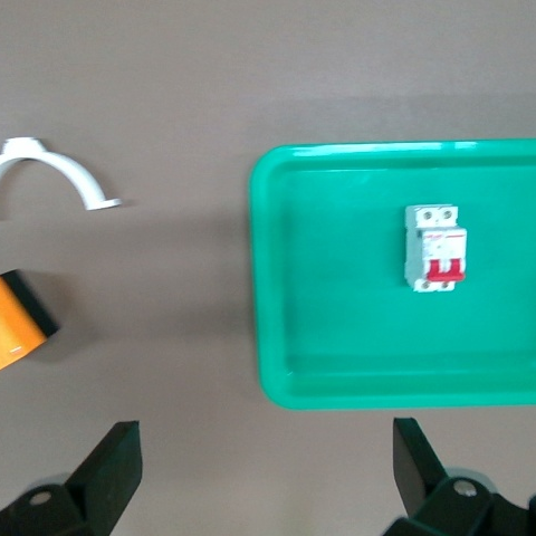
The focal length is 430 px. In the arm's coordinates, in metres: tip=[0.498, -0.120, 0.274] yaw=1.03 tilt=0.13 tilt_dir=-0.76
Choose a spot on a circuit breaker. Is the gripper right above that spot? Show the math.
Circuit breaker: pixel (434, 267)
Going straight down, the gripper lands at: (289, 263)
Error right in the picture ~ 0.127 m
Error up in the picture ~ 0.011 m
Picture right, in the arm's axes = (cos(yaw), sin(yaw)) = (cos(1.03), sin(1.03)) = (0.515, 0.857)
Picture up, in the arm's axes = (-sin(yaw), cos(yaw)) = (-0.857, 0.515)
Move = error right * picture right + error up * picture up = 0.127 * (0.515, 0.857) + 0.011 * (-0.857, 0.515) = (0.056, 0.115) m
Target = tip + move = (0.498, -0.120) + (0.056, 0.115) = (0.554, -0.005) m
Length of the move = sqrt(0.056**2 + 0.115**2) = 0.128 m
Lined up (within 0.02 m)? 0.128 >= 0.02, so no
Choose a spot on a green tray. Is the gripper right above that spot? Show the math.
Green tray: pixel (351, 340)
Going straight down, the gripper lands at: (289, 263)
Error right in the picture ~ 0.064 m
Error up in the picture ~ -0.084 m
Picture right, in the arm's axes = (cos(yaw), sin(yaw)) = (cos(1.03), sin(1.03)) = (0.515, 0.857)
Picture up, in the arm's axes = (-sin(yaw), cos(yaw)) = (-0.857, 0.515)
Move = error right * picture right + error up * picture up = 0.064 * (0.515, 0.857) + (-0.084) * (-0.857, 0.515) = (0.105, 0.012) m
Target = tip + move = (0.498, -0.120) + (0.105, 0.012) = (0.603, -0.108) m
Length of the move = sqrt(0.105**2 + 0.012**2) = 0.106 m
Lined up (within 0.02 m)? 0.106 >= 0.02, so no
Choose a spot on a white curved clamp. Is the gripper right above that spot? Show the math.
White curved clamp: pixel (18, 150)
Going straight down, the gripper lands at: (289, 263)
Error right in the picture ~ -0.250 m
Error up in the picture ~ 0.113 m
Picture right, in the arm's axes = (cos(yaw), sin(yaw)) = (cos(1.03), sin(1.03)) = (0.515, 0.857)
Picture up, in the arm's axes = (-sin(yaw), cos(yaw)) = (-0.857, 0.515)
Move = error right * picture right + error up * picture up = -0.250 * (0.515, 0.857) + 0.113 * (-0.857, 0.515) = (-0.226, -0.156) m
Target = tip + move = (0.498, -0.120) + (-0.226, -0.156) = (0.272, -0.276) m
Length of the move = sqrt((-0.226)**2 + (-0.156)**2) = 0.275 m
Lined up (within 0.02 m)? 0.275 >= 0.02, so no
